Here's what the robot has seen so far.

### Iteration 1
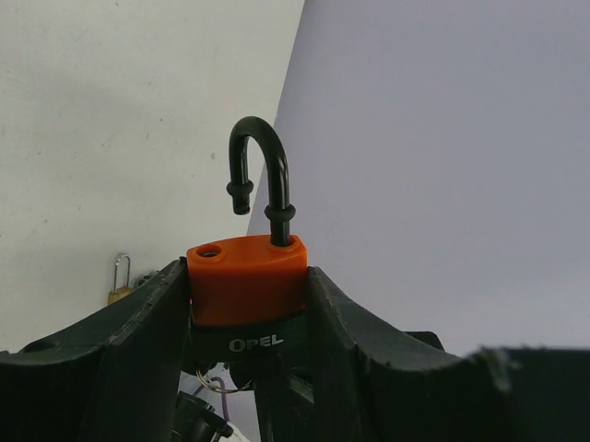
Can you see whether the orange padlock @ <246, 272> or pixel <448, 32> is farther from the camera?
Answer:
Pixel <448, 32>.
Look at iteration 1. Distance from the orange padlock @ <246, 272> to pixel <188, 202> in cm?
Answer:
45.4 cm.

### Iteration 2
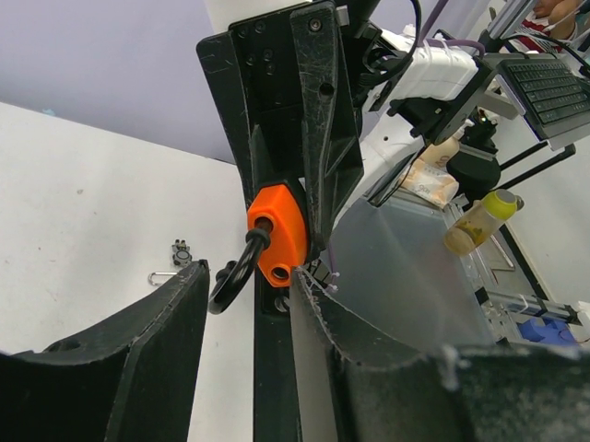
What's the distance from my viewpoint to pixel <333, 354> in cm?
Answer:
6.8 cm.
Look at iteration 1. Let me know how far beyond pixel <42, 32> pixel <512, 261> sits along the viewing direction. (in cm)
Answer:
37.3 cm.
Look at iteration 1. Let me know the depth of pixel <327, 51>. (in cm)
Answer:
78.3 cm.
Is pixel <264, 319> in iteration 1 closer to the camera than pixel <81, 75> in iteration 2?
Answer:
Yes.
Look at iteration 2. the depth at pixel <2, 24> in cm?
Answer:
66.2 cm.
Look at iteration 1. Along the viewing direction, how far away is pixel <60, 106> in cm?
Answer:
33.8 cm.
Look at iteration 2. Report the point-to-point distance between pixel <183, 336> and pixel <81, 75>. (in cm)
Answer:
80.7 cm.
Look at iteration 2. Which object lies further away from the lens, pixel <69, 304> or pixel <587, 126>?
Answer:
Pixel <587, 126>.
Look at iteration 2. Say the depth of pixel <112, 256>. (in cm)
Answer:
60.0 cm.
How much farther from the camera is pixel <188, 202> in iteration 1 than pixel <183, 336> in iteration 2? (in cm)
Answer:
45.8 cm.
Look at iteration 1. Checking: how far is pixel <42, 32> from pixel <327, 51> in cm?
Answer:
57.2 cm.
